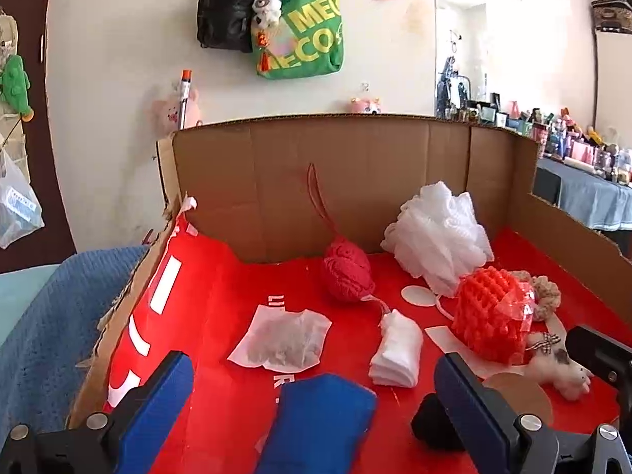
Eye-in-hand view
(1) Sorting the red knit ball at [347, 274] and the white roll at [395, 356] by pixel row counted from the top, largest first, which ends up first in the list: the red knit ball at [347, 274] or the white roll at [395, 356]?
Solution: The white roll.
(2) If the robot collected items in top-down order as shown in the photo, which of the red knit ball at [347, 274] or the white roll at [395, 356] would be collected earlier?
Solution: The red knit ball.
